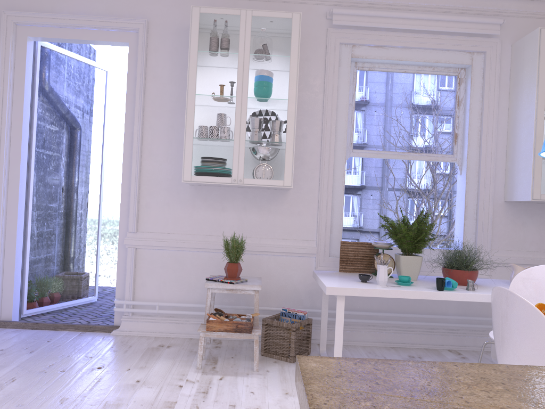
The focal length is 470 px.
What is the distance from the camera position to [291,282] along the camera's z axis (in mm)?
3891

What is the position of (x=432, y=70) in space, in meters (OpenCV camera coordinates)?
(1.38, -1.16, 4.06)

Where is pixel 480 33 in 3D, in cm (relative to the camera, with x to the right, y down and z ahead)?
(174, -142, 394)

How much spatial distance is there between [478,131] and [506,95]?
0.37 meters

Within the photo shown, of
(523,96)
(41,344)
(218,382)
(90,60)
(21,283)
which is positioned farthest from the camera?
(90,60)

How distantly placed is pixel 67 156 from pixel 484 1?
3.92 metres

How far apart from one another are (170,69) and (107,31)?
621mm

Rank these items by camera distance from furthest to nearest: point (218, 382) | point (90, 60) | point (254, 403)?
point (90, 60) > point (218, 382) > point (254, 403)

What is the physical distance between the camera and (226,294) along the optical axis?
153 inches

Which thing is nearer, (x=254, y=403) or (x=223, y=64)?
(x=254, y=403)

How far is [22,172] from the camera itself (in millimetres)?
3928

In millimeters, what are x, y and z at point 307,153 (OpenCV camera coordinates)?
(292, -420, 3901)

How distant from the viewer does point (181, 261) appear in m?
3.87

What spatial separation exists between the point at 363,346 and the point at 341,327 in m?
1.02

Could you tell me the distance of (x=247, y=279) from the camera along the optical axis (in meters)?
3.44

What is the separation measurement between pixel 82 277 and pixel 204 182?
203cm

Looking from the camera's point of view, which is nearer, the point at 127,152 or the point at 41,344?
the point at 41,344

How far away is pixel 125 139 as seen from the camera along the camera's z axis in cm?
391

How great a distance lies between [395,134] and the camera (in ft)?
13.4

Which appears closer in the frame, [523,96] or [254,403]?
[254,403]

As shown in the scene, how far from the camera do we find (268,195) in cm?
389

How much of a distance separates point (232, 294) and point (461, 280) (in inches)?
69.5

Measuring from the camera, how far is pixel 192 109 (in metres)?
3.48
